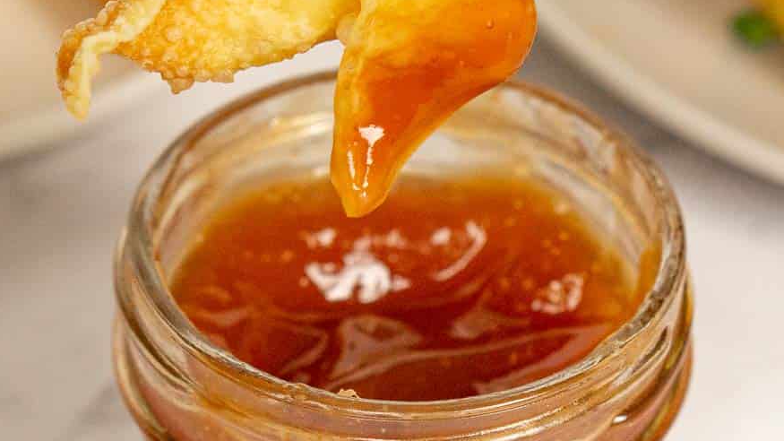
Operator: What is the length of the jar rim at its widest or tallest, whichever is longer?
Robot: 6.9 centimetres
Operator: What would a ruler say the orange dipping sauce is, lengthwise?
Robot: 6.0 centimetres
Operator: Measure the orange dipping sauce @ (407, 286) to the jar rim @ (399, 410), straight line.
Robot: 4.3 centimetres
